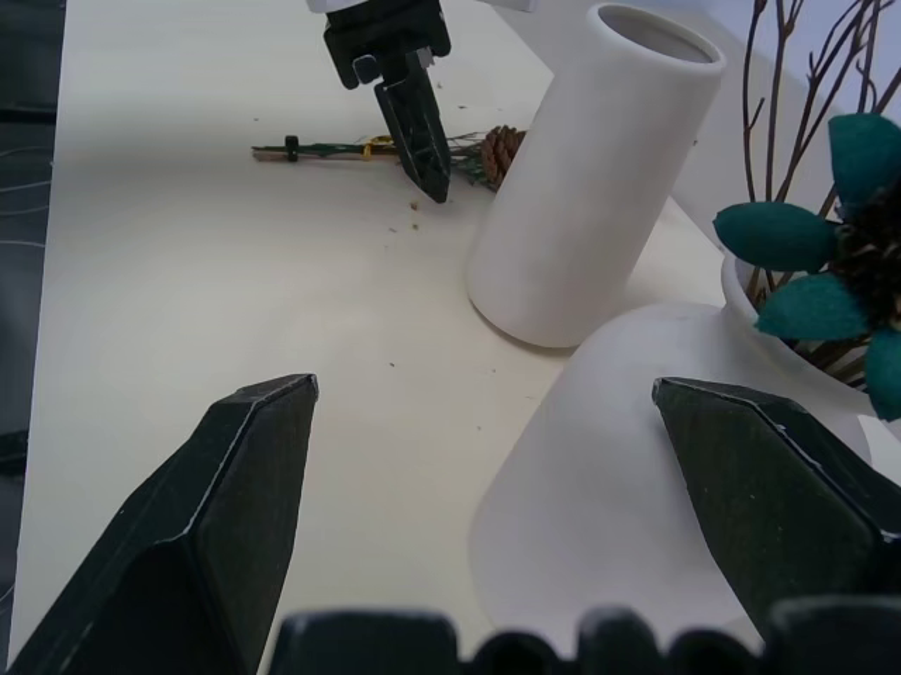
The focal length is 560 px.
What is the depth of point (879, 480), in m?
0.063
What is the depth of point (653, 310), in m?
0.133
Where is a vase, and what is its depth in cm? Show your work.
Position in the image: (577, 207)
Opposite edges: (524, 145), (659, 211)
Size in pixels = sqrt((659 - 524)^2 + (211 - 145)^2) = 150 px
Physical size ≈ 6.6 cm
Distance from the camera = focal length * physical size / size in pixels = 560 * 6.6 / 150 = 24.6 cm
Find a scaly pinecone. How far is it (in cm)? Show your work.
Position in the image: (501, 141)
Opposite edges: (485, 177), (509, 127)
Size in pixels = sqrt((509 - 485)^2 + (177 - 127)^2) = 55 px
Physical size ≈ 3.9 cm
Distance from the camera = focal length * physical size / size in pixels = 560 * 3.9 / 55 = 39.7 cm
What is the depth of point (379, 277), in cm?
29.2
